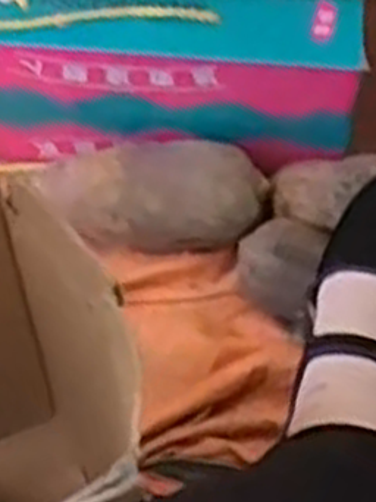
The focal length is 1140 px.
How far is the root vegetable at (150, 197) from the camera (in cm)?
81.2
